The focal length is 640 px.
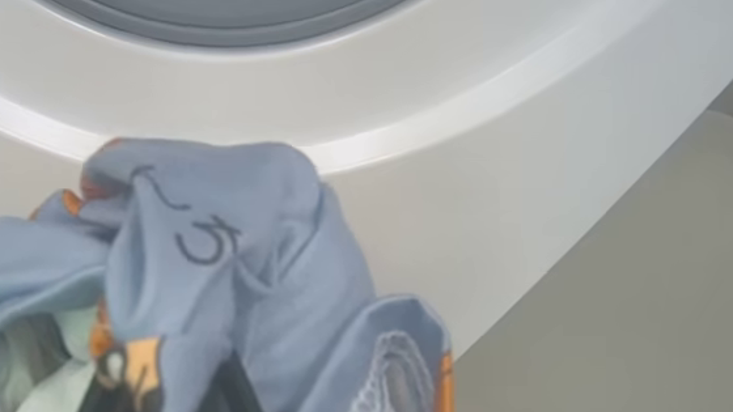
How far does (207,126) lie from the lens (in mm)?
356

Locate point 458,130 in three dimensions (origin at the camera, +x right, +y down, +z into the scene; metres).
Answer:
(0.047, -0.040, 0.366)

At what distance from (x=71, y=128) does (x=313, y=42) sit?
14.3 centimetres

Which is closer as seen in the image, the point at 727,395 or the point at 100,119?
the point at 100,119

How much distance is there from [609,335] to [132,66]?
58.9 cm

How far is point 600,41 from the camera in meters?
0.342

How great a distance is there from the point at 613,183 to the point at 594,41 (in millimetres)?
101

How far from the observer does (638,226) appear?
0.911m

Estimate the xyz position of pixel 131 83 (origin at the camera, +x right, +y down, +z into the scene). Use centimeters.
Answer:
(-12.4, -6.7, 32.9)

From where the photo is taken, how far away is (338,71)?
0.346 metres

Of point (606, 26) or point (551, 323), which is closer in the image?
point (606, 26)

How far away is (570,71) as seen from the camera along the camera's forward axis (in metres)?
0.350

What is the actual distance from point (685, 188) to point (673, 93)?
71.8cm

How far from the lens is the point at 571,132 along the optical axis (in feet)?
1.243

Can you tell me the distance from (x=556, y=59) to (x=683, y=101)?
0.075m

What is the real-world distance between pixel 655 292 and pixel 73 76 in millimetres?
709

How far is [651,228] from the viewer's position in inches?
36.31

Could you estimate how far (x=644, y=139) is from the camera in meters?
0.390

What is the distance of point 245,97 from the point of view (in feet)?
1.144

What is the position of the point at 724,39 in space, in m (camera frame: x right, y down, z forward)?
(0.165, -0.078, 0.352)
